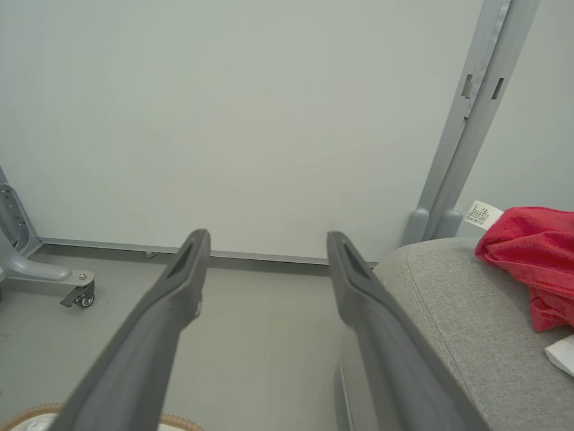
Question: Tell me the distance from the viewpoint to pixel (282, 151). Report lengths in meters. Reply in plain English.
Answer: Somewhere near 0.593 m.

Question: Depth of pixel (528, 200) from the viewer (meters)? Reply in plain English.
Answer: Somewhere near 0.646 m.

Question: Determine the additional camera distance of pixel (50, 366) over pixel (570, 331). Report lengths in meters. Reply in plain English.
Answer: Close to 0.269 m.

